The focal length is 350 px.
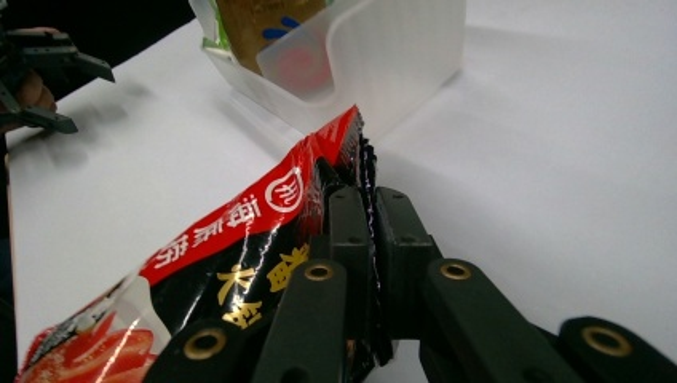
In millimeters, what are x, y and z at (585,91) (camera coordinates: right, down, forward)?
(153, -62, 213)

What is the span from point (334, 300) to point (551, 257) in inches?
5.41

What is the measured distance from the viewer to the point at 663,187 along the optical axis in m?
0.16

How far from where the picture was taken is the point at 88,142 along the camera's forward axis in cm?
39.0

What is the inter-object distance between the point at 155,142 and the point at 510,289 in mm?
333

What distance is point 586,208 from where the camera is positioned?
16.6 centimetres

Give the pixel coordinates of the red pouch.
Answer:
(240, 256)

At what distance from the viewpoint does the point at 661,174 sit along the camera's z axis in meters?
0.17

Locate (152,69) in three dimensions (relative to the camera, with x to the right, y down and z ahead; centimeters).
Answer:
(-25.8, -17.0, 48.0)

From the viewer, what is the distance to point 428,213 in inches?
7.62

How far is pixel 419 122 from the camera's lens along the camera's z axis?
24.3cm

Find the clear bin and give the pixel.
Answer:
[384,55]

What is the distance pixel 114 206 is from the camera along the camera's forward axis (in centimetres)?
29.5

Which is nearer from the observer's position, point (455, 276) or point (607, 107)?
point (455, 276)

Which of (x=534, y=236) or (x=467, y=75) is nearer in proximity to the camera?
(x=534, y=236)

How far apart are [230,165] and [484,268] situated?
20.3 cm

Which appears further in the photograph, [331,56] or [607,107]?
[607,107]

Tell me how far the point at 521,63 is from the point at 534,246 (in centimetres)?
15.3

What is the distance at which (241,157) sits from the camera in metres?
0.28
